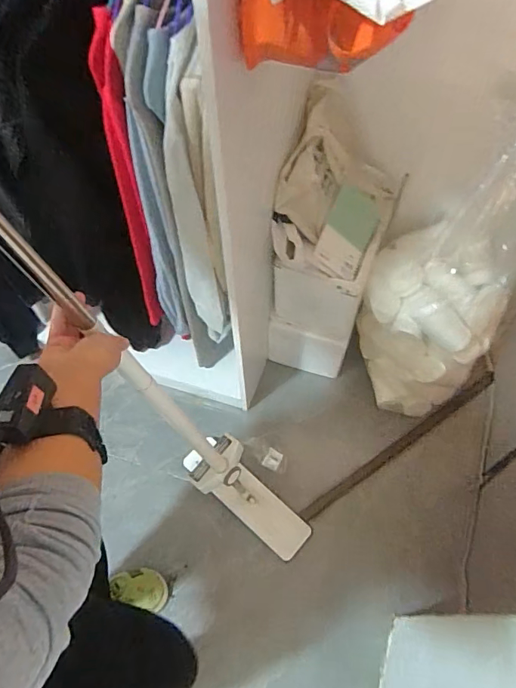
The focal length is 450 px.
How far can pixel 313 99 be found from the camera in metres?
1.025

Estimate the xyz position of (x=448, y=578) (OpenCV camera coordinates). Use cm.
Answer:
(47.2, 58.5, 104.2)

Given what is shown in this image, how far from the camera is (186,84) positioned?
69.6 centimetres

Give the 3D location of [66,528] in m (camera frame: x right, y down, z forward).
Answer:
(-0.126, 0.124, 0.300)

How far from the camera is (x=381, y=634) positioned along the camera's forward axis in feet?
3.329

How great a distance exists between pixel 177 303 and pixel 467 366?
2.486ft

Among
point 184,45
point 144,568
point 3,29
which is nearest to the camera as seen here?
point 184,45

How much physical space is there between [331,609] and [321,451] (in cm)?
41.6

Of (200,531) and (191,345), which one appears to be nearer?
(200,531)

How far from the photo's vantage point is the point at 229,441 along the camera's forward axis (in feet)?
3.318

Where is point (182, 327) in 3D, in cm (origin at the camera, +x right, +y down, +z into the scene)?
(-18.5, -3.8, 114.4)

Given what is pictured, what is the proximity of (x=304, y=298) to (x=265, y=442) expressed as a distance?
1.449 ft

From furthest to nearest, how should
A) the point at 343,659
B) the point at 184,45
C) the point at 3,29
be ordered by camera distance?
the point at 343,659, the point at 3,29, the point at 184,45

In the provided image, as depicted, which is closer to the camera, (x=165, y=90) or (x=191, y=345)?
(x=165, y=90)

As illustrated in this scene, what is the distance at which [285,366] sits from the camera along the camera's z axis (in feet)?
4.737

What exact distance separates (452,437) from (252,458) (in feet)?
2.054

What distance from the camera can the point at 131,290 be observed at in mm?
1071

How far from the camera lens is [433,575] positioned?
1.054m

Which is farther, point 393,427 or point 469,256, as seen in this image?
point 393,427

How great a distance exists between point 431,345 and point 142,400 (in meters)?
0.873

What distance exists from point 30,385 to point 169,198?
0.535 metres

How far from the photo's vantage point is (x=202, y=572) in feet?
3.745

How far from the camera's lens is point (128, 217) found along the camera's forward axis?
90.9cm
